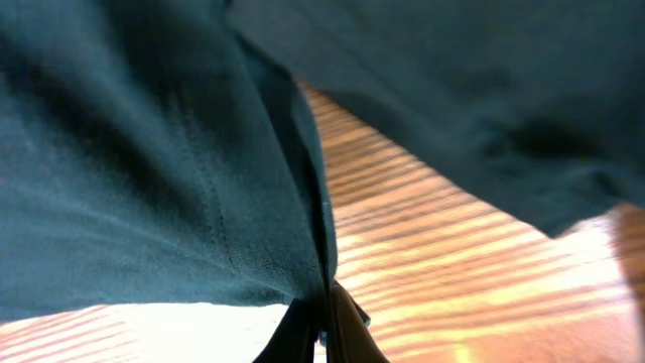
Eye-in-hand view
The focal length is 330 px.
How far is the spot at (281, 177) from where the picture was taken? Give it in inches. 5.0 inches
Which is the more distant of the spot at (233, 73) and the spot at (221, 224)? the spot at (221, 224)
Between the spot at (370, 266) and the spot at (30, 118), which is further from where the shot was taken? the spot at (370, 266)
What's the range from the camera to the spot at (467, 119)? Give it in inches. 4.5 inches
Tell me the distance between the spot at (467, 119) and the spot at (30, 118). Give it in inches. 6.1 inches
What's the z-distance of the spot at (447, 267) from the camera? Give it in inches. 6.0 inches
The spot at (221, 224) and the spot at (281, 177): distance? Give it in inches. 1.4 inches
